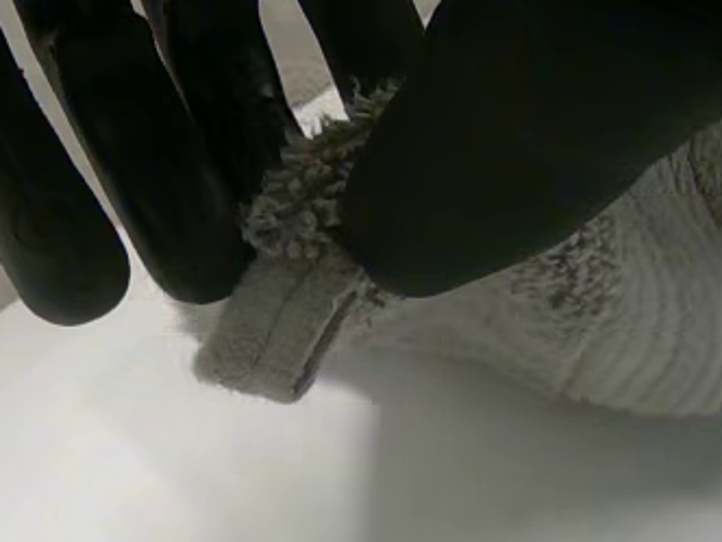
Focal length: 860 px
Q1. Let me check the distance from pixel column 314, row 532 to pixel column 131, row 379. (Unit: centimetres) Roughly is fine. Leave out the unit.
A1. 18

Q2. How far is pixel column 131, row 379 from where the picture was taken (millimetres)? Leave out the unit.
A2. 451

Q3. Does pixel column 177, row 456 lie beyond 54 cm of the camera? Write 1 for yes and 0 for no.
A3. 0

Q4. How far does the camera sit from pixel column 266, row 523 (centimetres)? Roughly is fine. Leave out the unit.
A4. 32

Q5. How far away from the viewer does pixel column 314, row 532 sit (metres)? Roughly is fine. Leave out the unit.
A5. 0.30

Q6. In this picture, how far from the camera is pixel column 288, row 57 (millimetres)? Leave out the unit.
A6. 720

